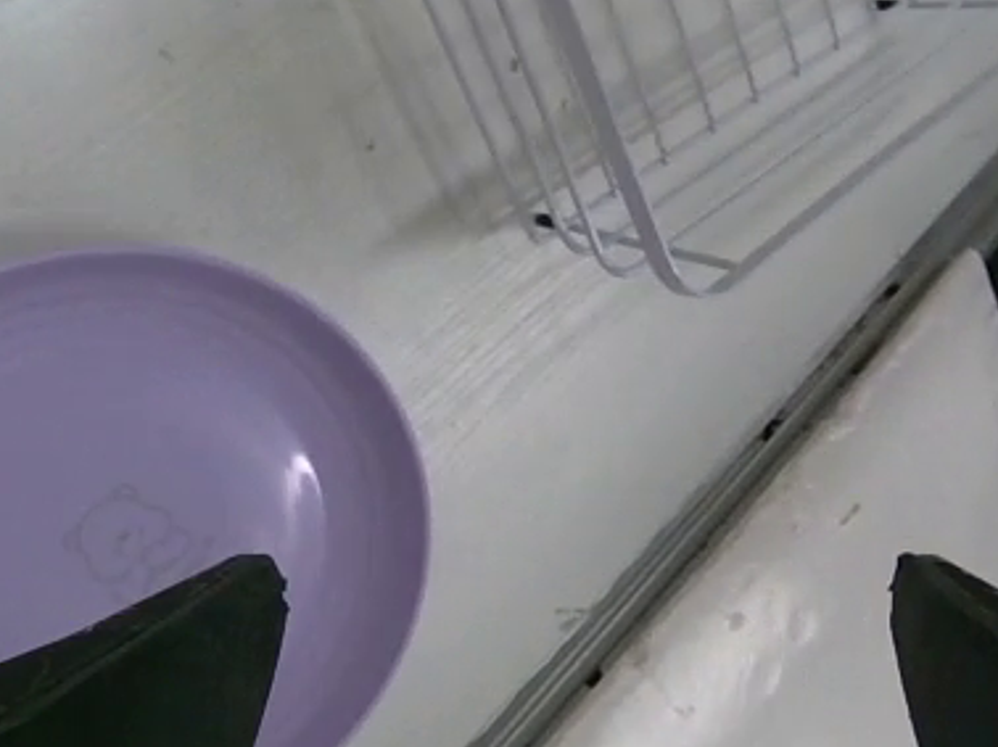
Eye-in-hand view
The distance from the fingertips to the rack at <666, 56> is 35.6 centimeters.
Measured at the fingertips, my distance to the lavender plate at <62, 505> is 24.1 centimeters.
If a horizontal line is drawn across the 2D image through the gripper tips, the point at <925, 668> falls below it.
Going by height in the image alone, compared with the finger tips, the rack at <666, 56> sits higher.
